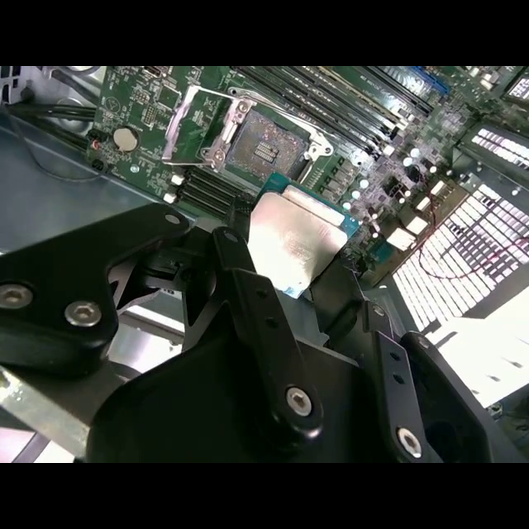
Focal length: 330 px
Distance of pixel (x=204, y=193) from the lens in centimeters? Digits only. 31.5
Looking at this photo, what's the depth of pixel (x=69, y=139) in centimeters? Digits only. 30.4
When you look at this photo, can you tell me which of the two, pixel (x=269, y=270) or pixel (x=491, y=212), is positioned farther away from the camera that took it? pixel (x=491, y=212)
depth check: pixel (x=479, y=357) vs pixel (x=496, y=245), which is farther pixel (x=479, y=357)
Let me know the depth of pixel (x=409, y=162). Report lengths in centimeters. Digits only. 28.8
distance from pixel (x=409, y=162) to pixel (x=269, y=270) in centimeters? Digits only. 20.5
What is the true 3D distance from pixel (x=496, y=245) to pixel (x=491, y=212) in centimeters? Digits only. 3.1
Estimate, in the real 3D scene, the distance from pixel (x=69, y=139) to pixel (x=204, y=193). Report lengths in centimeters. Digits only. 13.5
